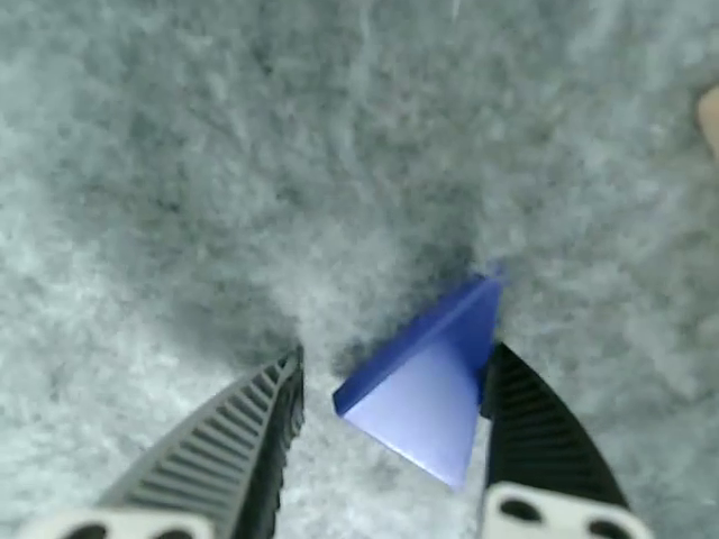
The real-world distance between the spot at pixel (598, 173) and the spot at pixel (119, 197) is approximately 9.2 cm.
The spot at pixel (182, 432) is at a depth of 9.0 cm.
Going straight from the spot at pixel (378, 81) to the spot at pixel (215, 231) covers 4.2 cm.
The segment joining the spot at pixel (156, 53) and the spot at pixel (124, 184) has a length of 2.4 cm.
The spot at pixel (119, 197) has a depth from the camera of 9.4 cm.
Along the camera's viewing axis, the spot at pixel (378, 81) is 8.8 cm out.
